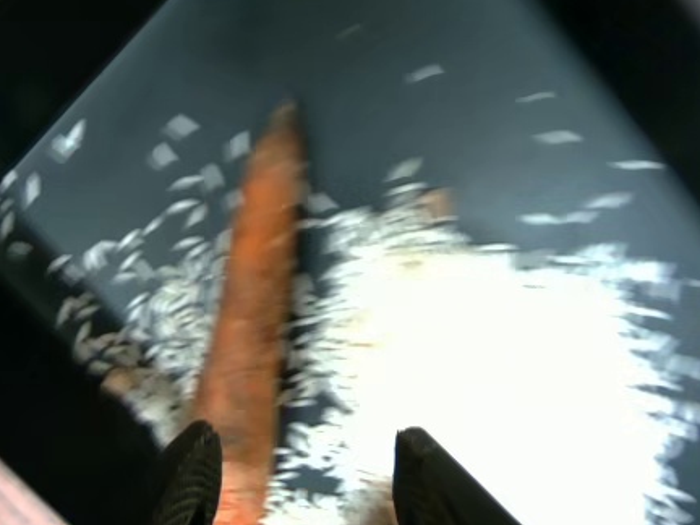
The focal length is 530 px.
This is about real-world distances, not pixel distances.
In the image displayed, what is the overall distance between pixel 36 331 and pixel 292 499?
0.322 feet

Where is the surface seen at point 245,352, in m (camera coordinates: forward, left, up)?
(0.148, 0.030, -0.026)

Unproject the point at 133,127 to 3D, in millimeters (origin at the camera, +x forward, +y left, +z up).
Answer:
(146, 62, 39)

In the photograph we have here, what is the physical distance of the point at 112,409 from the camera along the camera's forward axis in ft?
0.530

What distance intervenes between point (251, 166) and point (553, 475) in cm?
13.0

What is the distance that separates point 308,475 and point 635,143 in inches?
5.36

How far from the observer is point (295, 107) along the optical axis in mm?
144

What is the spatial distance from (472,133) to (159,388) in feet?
0.396

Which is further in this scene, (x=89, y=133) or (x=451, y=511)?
(x=89, y=133)

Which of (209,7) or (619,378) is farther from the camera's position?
(619,378)

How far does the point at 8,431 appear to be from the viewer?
0.133m

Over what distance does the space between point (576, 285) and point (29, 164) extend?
6.41 inches

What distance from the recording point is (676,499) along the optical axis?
16.8 centimetres

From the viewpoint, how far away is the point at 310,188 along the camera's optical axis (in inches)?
5.86

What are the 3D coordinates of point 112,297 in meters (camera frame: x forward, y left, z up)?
(0.157, 0.073, -0.011)

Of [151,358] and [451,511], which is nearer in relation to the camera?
[451,511]

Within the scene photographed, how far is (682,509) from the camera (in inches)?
6.64

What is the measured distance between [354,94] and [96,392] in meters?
0.120

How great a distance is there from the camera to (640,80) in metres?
0.140

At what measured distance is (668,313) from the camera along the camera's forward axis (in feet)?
0.512

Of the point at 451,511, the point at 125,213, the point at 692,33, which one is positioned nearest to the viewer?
the point at 451,511

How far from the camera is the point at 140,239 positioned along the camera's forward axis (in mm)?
153

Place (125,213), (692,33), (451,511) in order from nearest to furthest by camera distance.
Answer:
(451,511) → (692,33) → (125,213)
